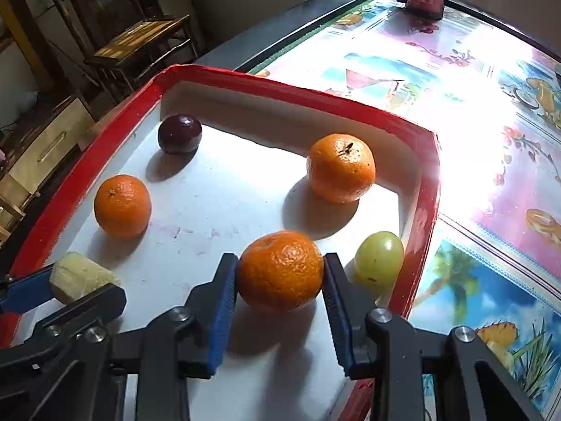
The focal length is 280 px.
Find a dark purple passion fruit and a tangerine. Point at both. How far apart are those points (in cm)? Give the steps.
Dark purple passion fruit: pixel (179, 133), depth ≈ 17.1 cm
Tangerine: pixel (281, 271), depth ≈ 10.3 cm
Offset across the image ≈ 9.2 cm
Depth offset = 17.1 − 10.3 = 6.8 cm
Total distance = √(offset across the image² + depth offset²) = √(9.2² + 6.8²) = 11.4 cm
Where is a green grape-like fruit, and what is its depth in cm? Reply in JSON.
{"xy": [378, 258], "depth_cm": 12.1}
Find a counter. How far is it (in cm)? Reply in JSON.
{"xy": [512, 173], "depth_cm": 15.4}
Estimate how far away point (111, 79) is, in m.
1.112
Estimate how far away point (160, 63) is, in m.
1.107
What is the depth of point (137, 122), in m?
0.193
